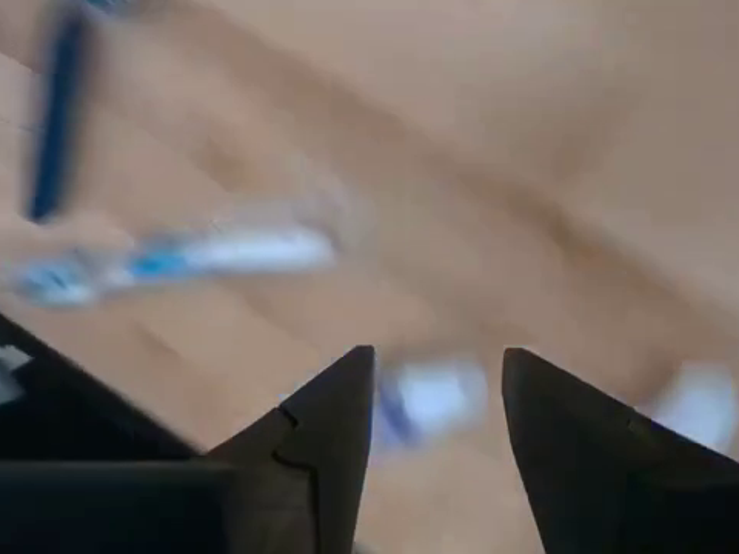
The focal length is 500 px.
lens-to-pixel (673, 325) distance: 0.128 m.
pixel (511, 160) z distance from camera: 0.129 m.
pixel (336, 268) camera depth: 0.169 m.
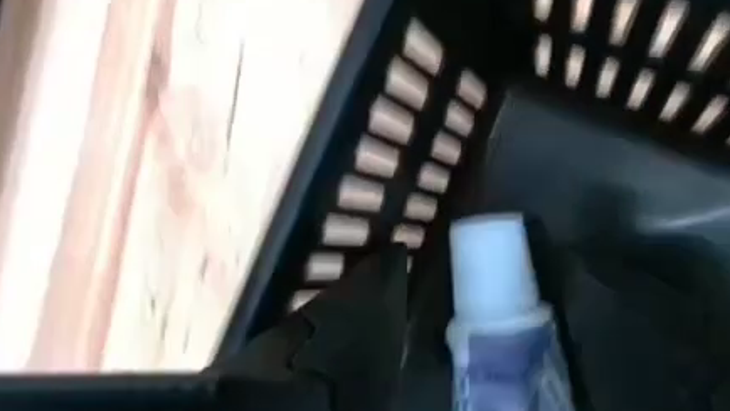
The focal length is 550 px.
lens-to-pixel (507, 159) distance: 0.123 m.
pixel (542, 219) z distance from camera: 0.120 m.
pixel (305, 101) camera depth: 0.146 m.
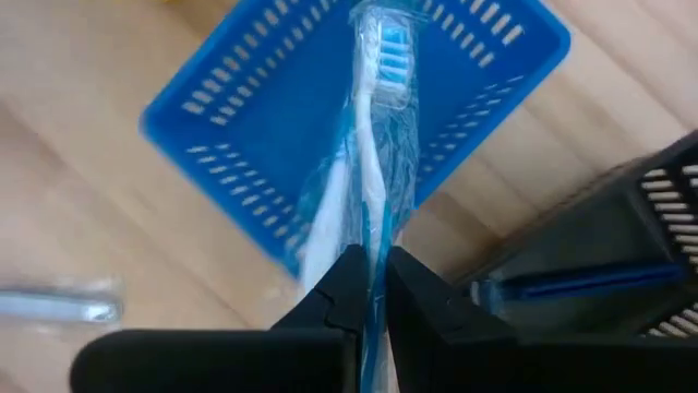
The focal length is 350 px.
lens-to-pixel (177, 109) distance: 0.159 m.
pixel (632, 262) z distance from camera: 0.198 m.
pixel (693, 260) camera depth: 0.190 m.
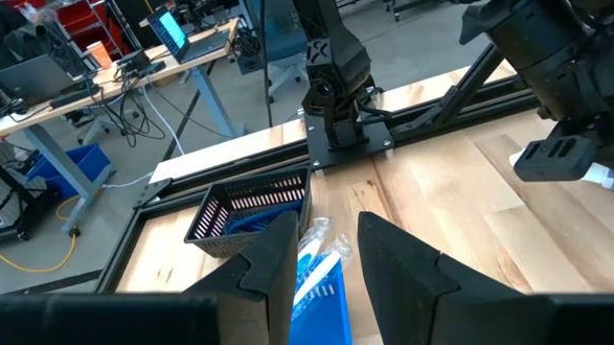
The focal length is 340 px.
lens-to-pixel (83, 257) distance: 1.995 m.
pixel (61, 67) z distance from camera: 1.854 m.
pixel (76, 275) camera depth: 1.877 m.
